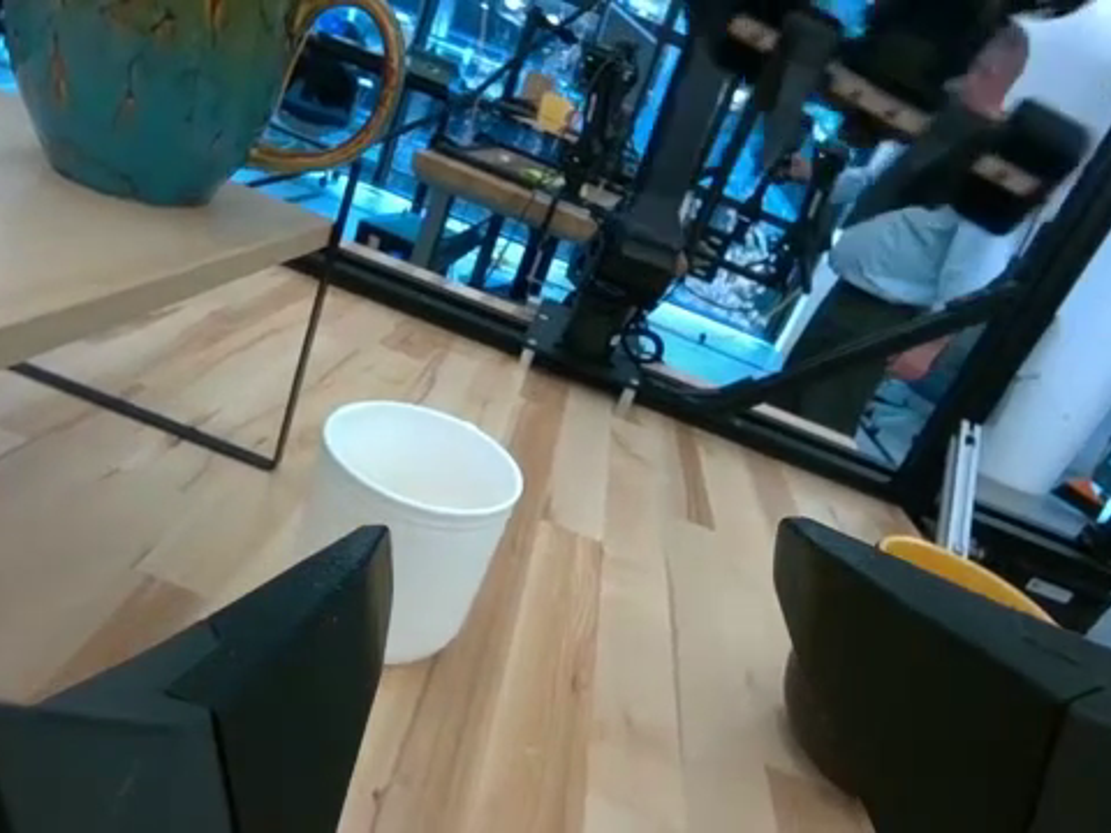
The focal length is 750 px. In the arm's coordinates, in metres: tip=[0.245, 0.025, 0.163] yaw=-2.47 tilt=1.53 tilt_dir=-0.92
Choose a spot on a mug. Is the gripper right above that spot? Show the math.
Mug: at (151, 77)
Spot straight below the gripper: below the image
Offset right in the image ≈ -0.153 m
Offset up in the image ≈ 0.192 m
Image right, in the arm's axes = (cos(yaw), sin(yaw)) = (cos(-2.47), sin(-2.47)) = (-0.783, -0.622)
Image up, in the arm's axes = (-sin(yaw), cos(yaw)) = (0.622, -0.783)
Move = offset right × image right + offset up × image up = -0.153 × (-0.783, -0.622) + 0.192 × (0.622, -0.783) = (0.239, -0.055) m
Target = tip + move = (0.245, 0.025) + (0.239, -0.055) = (0.484, -0.030) m
Distance to move = √(0.239² + (-0.055)²) = 0.245 m
Lined up (within 0.02 m)? 0.245 ≥ 0.02, so no
